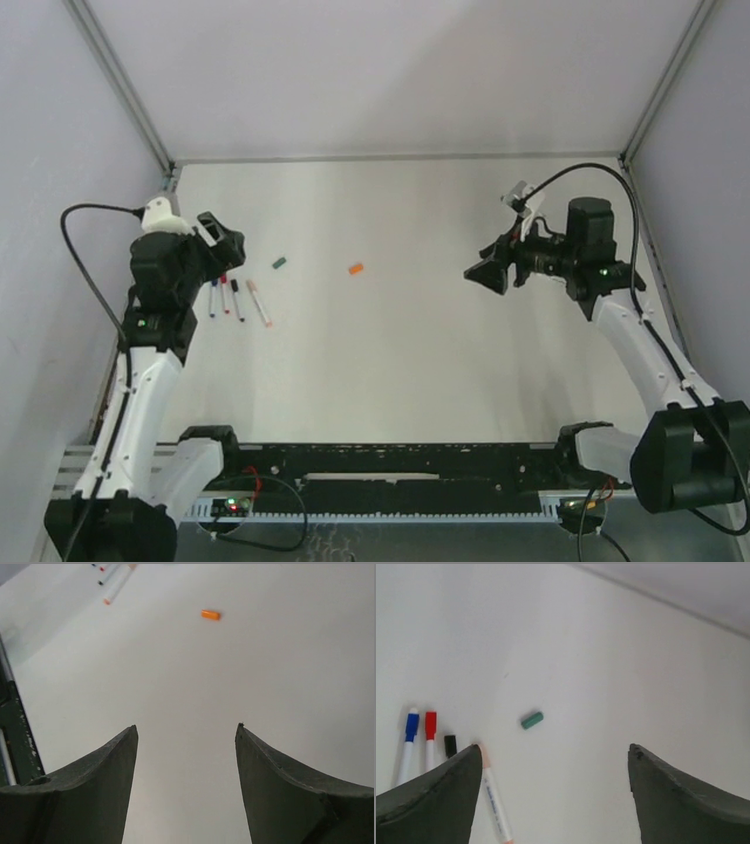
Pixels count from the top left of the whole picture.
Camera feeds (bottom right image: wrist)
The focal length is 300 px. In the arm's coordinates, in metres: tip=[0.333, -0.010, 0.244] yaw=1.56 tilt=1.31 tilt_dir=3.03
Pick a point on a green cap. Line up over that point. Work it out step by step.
Green cap: at (532, 720)
Where the gripper would land: (488, 805)
Gap right in the picture ~ 0.048 m
Gap up in the picture ~ 0.110 m
Picture right, in the arm's axes = (cos(yaw), sin(yaw)) = (cos(1.56), sin(1.56)) = (0.011, 1.000)
Picture up, in the arm's axes = (-sin(yaw), cos(yaw)) = (-1.000, 0.011)
Move = gap right * picture right + gap up * picture up = 0.048 * (0.011, 1.000) + 0.110 * (-1.000, 0.011) = (-0.109, 0.049) m
Goal = tip + move = (0.333, -0.010) + (-0.109, 0.049) = (0.224, 0.039) m
Length of the move = sqrt((-0.109)**2 + 0.049**2) = 0.120 m
Lined up to begin with (within 0.02 m)? 0.120 >= 0.02, so no
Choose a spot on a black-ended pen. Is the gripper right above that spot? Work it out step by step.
Black-ended pen: at (449, 746)
Where the gripper would land: (488, 805)
Gap right in the picture ~ -0.050 m
Gap up in the picture ~ 0.063 m
Picture right, in the arm's axes = (cos(yaw), sin(yaw)) = (cos(1.56), sin(1.56)) = (0.011, 1.000)
Picture up, in the arm's axes = (-sin(yaw), cos(yaw)) = (-1.000, 0.011)
Move = gap right * picture right + gap up * picture up = -0.050 * (0.011, 1.000) + 0.063 * (-1.000, 0.011) = (-0.064, -0.049) m
Goal = tip + move = (0.333, -0.010) + (-0.064, -0.049) = (0.269, -0.059) m
Length of the move = sqrt((-0.064)**2 + (-0.049)**2) = 0.081 m
Lined up (within 0.02 m)? 0.081 >= 0.02, so no
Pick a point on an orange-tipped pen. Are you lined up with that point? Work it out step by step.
Orange-tipped pen: at (496, 805)
Where the gripper would land: (488, 805)
Gap right in the picture ~ 0.009 m
Gap up in the picture ~ 0.000 m
Picture right, in the arm's axes = (cos(yaw), sin(yaw)) = (cos(1.56), sin(1.56)) = (0.011, 1.000)
Picture up, in the arm's axes = (-sin(yaw), cos(yaw)) = (-1.000, 0.011)
Move = gap right * picture right + gap up * picture up = 0.009 * (0.011, 1.000) + 0.000 * (-1.000, 0.011) = (0.000, 0.009) m
Goal = tip + move = (0.333, -0.010) + (0.000, 0.009) = (0.333, -0.001) m
Length of the move = sqrt(0.000**2 + 0.009**2) = 0.009 m
Lined up (within 0.02 m)? 0.009 < 0.02, so yes
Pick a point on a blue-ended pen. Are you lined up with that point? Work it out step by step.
Blue-ended pen: at (407, 749)
Where the gripper would land: (488, 805)
Gap right in the picture ~ -0.094 m
Gap up in the picture ~ 0.055 m
Picture right, in the arm's axes = (cos(yaw), sin(yaw)) = (cos(1.56), sin(1.56)) = (0.011, 1.000)
Picture up, in the arm's axes = (-sin(yaw), cos(yaw)) = (-1.000, 0.011)
Move = gap right * picture right + gap up * picture up = -0.094 * (0.011, 1.000) + 0.055 * (-1.000, 0.011) = (-0.056, -0.093) m
Goal = tip + move = (0.333, -0.010) + (-0.056, -0.093) = (0.277, -0.103) m
Length of the move = sqrt((-0.056)**2 + (-0.093)**2) = 0.109 m
Lined up (within 0.02 m)? 0.109 >= 0.02, so no
